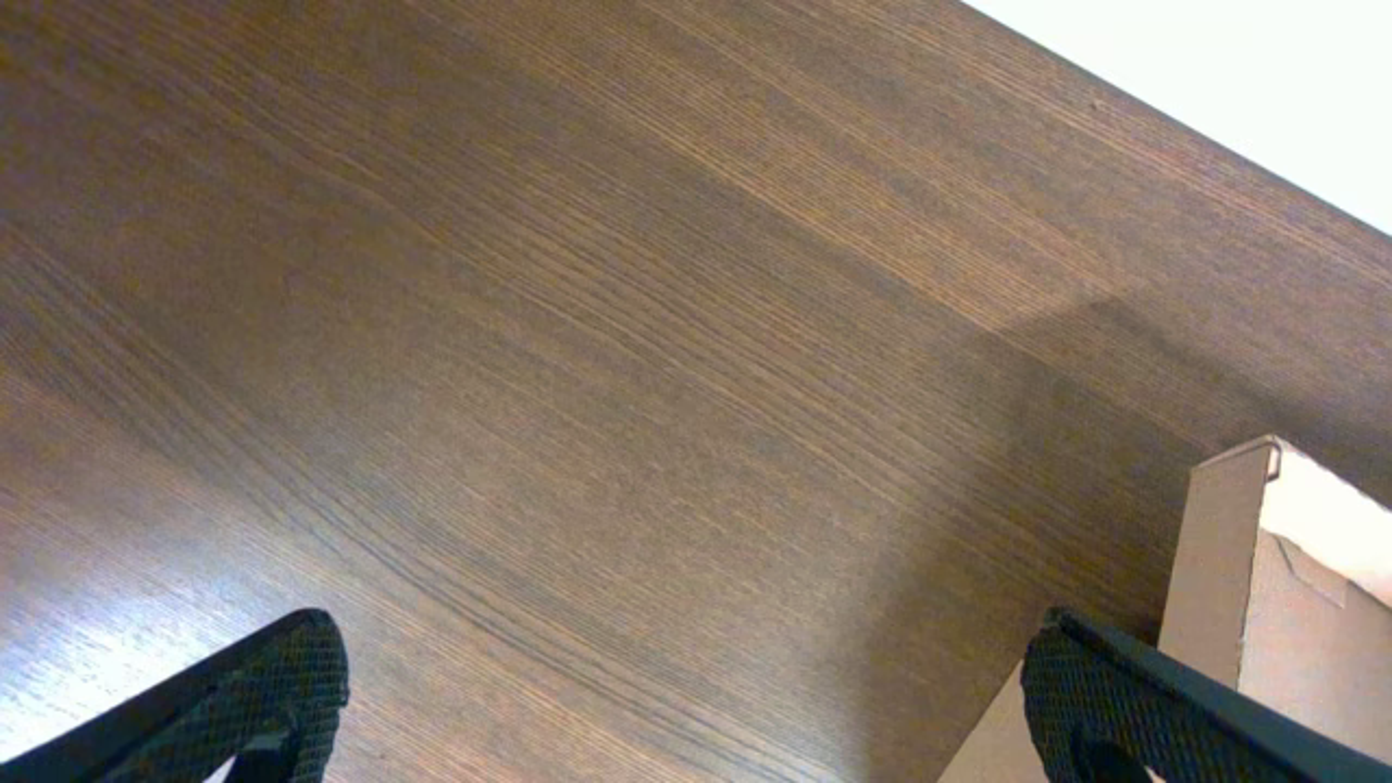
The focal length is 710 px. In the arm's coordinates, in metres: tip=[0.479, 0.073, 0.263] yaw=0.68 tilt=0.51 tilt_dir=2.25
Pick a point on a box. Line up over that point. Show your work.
Box: pixel (1277, 616)
Going straight down, the gripper lands at: (696, 484)
Offset right in the image ≈ 0.256 m
Offset up in the image ≈ -0.050 m
Image right, in the arm's axes = (cos(yaw), sin(yaw)) = (cos(0.68), sin(0.68)) = (0.778, 0.629)
Image up, in the arm's axes = (-sin(yaw), cos(yaw)) = (-0.629, 0.778)
Move = offset right × image right + offset up × image up = 0.256 × (0.778, 0.629) + (-0.050) × (-0.629, 0.778) = (0.231, 0.122) m
Target = tip + move = (0.479, 0.073) + (0.231, 0.122) = (0.710, 0.195) m
Length of the move = √(0.231² + 0.122²) = 0.261 m
Lined up before moving (within 0.02 m)? 0.261 ≥ 0.02, so no
